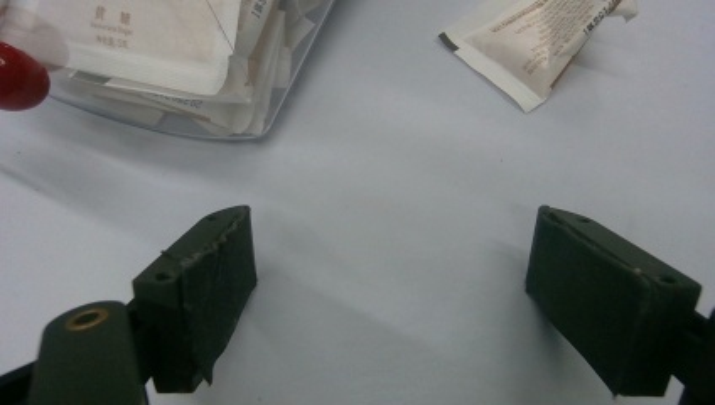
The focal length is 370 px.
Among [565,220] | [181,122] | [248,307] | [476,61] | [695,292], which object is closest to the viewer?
[695,292]

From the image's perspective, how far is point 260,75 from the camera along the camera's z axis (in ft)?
0.359

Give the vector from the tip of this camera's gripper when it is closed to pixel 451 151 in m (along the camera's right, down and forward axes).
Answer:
(0.023, -0.024, 0.010)

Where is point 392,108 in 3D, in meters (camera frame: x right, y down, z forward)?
(0.012, -0.033, 0.130)

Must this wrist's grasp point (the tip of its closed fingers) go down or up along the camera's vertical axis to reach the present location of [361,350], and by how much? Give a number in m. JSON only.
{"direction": "down", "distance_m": 0.031}

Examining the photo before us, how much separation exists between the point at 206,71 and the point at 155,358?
71mm

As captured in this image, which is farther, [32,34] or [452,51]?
[452,51]

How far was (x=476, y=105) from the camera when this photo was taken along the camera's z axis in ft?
0.431

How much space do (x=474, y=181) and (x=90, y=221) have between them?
11.8 centimetres

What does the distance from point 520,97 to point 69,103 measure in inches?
6.18

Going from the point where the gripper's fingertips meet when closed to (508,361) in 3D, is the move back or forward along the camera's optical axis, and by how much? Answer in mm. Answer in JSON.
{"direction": "back", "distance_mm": 20}

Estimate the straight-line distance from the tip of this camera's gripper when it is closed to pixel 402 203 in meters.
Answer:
0.008

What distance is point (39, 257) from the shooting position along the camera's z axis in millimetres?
103

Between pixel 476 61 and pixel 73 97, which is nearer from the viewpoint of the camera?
pixel 73 97

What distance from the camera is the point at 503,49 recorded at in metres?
0.138

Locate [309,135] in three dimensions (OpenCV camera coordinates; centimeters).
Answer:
(-1.6, -2.2, 12.4)

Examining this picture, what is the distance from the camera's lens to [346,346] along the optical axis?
9.4 cm

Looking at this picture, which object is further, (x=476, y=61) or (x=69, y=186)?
(x=476, y=61)

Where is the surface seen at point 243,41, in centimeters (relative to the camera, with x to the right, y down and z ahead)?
(-3.1, -4.4, 10.1)

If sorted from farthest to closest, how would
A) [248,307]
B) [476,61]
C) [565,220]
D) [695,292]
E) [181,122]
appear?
[476,61]
[181,122]
[248,307]
[565,220]
[695,292]

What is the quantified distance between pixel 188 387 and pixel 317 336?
37mm

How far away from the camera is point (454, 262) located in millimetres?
105

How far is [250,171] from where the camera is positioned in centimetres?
11.8

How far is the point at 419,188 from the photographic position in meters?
0.115

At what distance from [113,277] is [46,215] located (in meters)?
0.032

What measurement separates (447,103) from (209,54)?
0.080m

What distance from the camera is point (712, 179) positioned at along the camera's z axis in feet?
0.390
